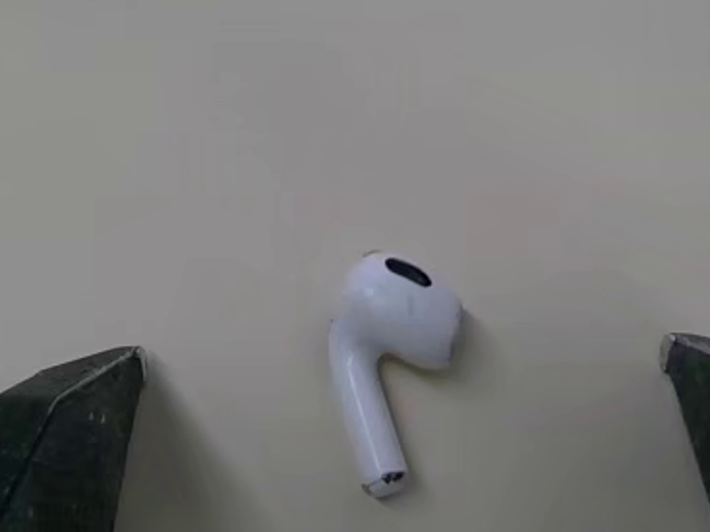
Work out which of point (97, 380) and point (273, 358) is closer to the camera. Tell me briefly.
Point (97, 380) is nearer.
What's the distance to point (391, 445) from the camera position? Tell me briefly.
I'd say 3.8 inches.
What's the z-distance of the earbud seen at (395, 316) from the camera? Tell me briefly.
3.9 inches, roughly.
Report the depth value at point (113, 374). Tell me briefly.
Looks like 3.4 inches.
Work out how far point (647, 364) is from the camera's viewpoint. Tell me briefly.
Roughly 4.1 inches.
